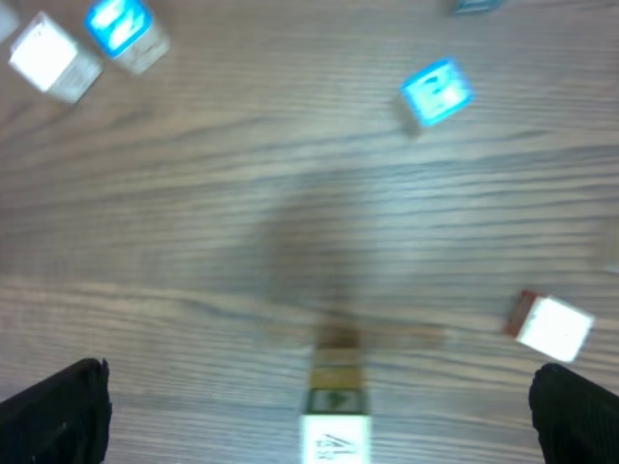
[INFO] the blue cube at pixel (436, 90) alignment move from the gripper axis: Right 58 mm; up 45 mm.
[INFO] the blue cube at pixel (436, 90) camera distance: 236 mm.
